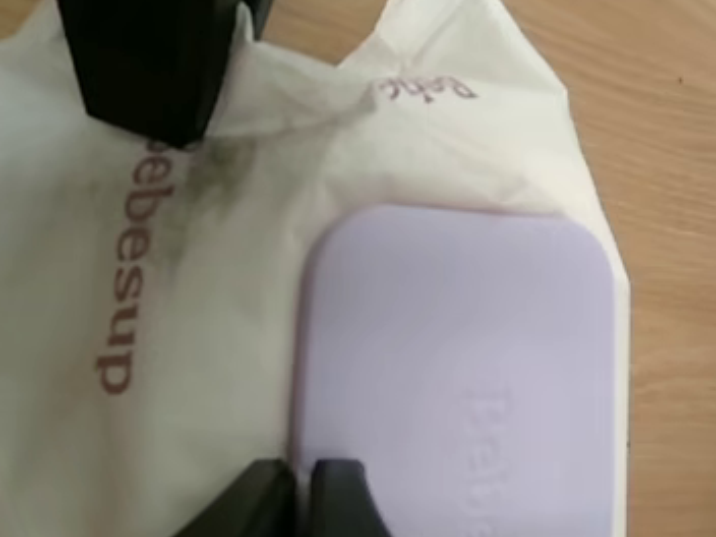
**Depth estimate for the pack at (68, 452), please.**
Roughly 13.1cm.

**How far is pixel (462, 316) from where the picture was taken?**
Roughly 12.2cm.

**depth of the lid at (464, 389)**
Roughly 12.1cm.

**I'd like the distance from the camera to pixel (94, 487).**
Roughly 12.5cm.

